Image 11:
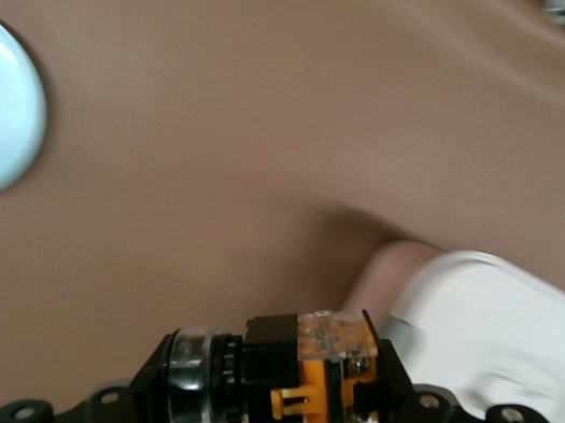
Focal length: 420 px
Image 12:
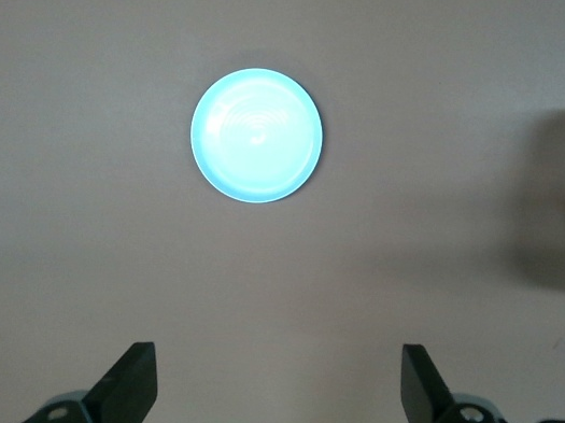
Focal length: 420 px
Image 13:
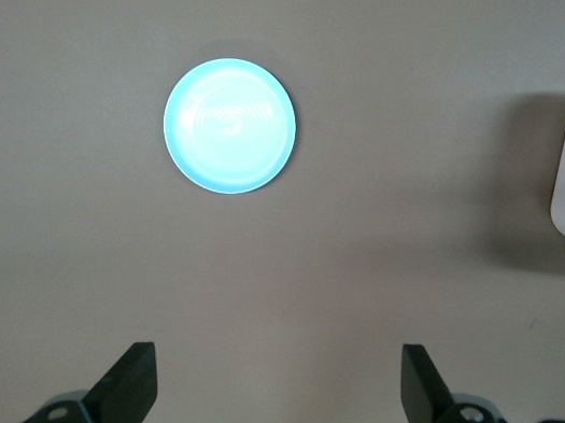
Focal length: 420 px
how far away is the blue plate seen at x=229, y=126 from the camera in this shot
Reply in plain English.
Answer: Depth: 595 mm.
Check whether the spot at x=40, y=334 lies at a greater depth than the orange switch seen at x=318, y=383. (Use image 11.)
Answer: yes
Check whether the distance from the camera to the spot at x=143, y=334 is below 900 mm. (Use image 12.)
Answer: yes
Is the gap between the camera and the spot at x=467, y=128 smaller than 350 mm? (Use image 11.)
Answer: no
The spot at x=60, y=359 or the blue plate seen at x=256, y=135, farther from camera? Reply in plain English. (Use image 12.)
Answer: That would be the spot at x=60, y=359.
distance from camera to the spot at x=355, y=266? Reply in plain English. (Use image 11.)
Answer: It's 509 mm away.
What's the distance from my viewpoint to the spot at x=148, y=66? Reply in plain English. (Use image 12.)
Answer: Somewhere near 605 mm.
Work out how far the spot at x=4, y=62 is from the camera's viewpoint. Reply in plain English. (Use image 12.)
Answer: About 627 mm from the camera.
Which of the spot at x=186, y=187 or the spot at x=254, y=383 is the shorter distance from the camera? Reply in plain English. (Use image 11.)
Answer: Should be the spot at x=254, y=383.
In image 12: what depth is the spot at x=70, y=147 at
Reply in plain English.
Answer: Somewhere near 636 mm.
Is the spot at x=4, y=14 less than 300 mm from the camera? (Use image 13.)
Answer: no
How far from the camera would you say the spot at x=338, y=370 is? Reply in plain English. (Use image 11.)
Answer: 119 mm from the camera.
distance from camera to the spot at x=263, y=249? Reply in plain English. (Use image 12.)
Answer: 627 mm, roughly.
